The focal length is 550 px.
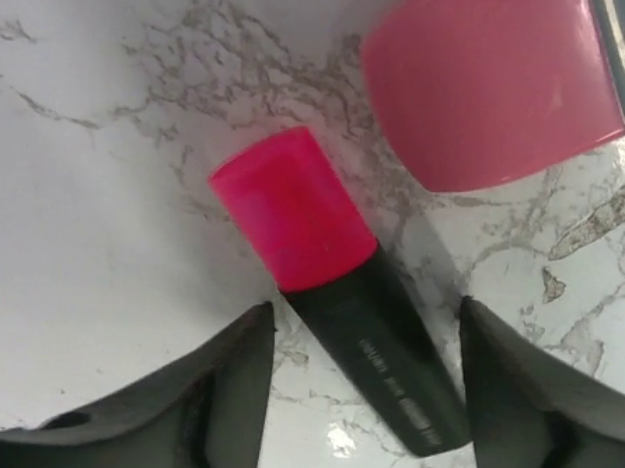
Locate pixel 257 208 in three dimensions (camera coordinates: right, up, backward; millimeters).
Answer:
(-11, 5, -119)

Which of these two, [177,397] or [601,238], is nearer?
[177,397]

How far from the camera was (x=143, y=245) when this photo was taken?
146 mm

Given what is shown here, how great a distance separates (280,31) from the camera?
0.12m

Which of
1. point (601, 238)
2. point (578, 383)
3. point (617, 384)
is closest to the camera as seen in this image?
point (578, 383)

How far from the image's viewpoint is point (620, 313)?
145 millimetres

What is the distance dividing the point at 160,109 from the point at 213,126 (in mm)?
12

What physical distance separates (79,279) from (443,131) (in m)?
0.10

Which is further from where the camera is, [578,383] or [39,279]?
[39,279]

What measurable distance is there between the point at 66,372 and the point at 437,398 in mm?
109

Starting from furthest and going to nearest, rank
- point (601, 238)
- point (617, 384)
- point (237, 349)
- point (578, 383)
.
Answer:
point (617, 384) > point (601, 238) > point (237, 349) > point (578, 383)

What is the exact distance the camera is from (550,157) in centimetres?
10.3

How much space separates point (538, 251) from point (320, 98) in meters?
0.07

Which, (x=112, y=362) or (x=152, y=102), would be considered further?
(x=112, y=362)

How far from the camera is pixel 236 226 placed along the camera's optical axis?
14.1cm

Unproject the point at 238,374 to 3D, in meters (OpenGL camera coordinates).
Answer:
(-0.014, -0.028, -0.110)

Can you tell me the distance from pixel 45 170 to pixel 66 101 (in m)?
0.02

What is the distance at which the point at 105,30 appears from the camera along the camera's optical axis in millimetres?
120

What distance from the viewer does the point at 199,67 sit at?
0.12 m

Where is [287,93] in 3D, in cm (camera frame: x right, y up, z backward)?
(-0.5, 3.1, -12.3)

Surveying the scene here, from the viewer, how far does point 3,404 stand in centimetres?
17.8

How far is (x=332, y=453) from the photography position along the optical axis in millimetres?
180

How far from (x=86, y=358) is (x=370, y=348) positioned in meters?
0.09
